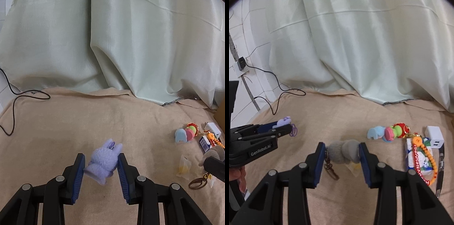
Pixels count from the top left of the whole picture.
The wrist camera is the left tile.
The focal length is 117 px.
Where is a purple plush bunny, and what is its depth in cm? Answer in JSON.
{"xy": [104, 162], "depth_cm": 10.3}
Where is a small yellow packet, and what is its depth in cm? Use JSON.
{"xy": [184, 166], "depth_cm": 17.8}
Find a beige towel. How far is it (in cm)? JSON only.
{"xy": [53, 137], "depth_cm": 23.1}
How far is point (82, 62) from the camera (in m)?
0.271
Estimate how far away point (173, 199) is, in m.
0.053
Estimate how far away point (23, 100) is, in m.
0.322
